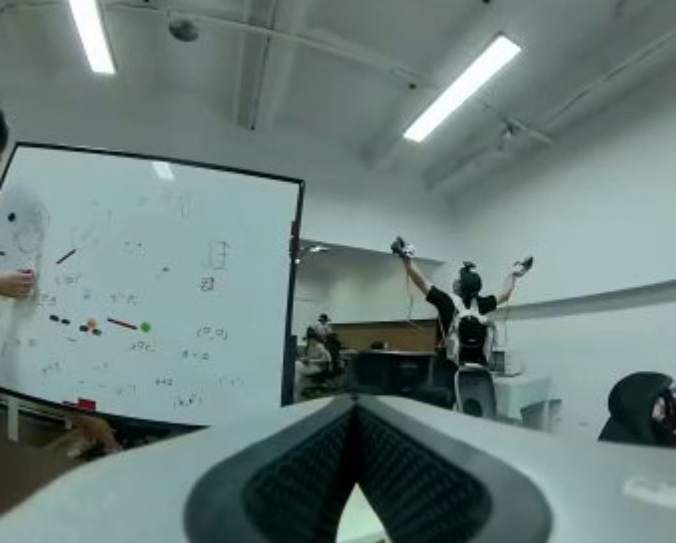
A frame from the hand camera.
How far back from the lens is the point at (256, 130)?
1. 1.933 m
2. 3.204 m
2
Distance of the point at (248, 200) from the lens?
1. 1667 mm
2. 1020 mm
2
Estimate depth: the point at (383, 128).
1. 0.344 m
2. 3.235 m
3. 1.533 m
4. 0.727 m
2
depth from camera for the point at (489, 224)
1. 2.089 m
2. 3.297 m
2
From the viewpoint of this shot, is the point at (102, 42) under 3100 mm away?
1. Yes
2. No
1
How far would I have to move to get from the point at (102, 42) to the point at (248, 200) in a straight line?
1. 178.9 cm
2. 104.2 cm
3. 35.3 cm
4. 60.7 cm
1
